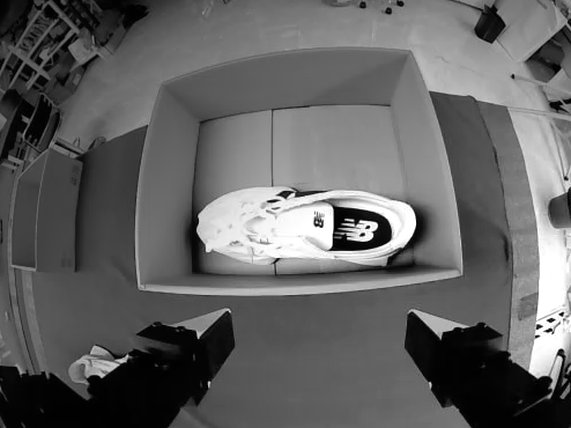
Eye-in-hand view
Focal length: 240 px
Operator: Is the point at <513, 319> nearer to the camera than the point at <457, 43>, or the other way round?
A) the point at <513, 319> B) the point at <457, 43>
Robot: A)
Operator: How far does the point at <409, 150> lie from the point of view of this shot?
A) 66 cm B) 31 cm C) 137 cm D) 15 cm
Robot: B)
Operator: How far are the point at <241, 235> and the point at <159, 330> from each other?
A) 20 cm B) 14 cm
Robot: A)
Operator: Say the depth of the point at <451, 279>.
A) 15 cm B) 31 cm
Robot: B)
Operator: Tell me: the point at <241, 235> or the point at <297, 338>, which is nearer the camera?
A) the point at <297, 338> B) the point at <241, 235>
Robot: B)
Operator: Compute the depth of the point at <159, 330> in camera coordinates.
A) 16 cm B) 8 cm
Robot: B)
